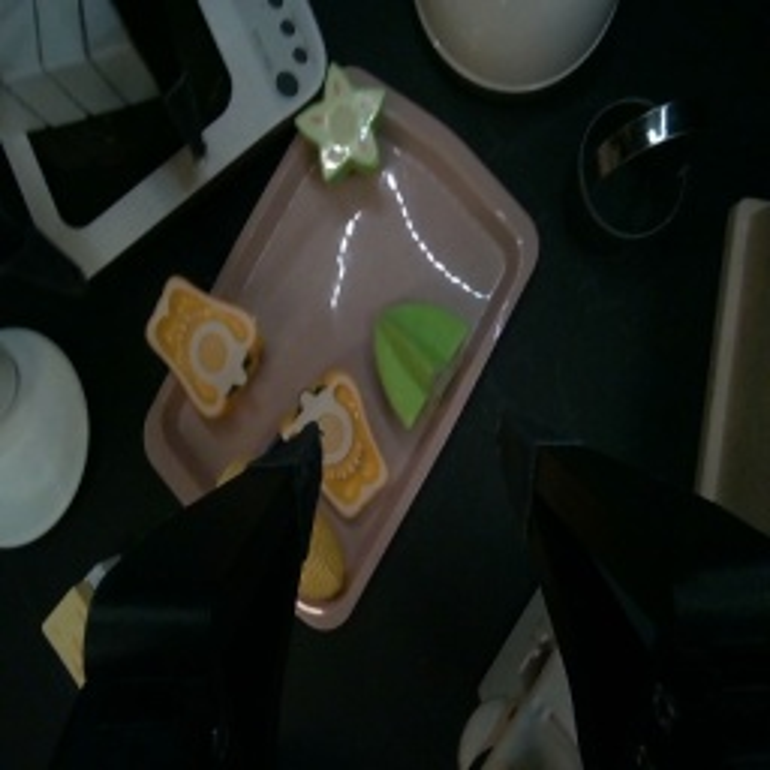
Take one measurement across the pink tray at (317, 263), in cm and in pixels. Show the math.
Real span ≈ 15.1 cm
Edges: (214, 286), (459, 414)
Apparent span = √((459 − 214)² + (414 − 286)²) = 276 px
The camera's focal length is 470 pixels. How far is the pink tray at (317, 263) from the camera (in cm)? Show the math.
Depth = focal length × real span / apparent span = 470 × 15.1 / 276 = 25.7 cm
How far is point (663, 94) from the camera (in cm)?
27.3
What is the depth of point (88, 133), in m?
0.268
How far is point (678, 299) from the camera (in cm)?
26.7
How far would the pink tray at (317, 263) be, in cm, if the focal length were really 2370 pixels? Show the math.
Depth = focal length × real span / apparent span = 2370 × 15.1 / 276 = 129.7 cm
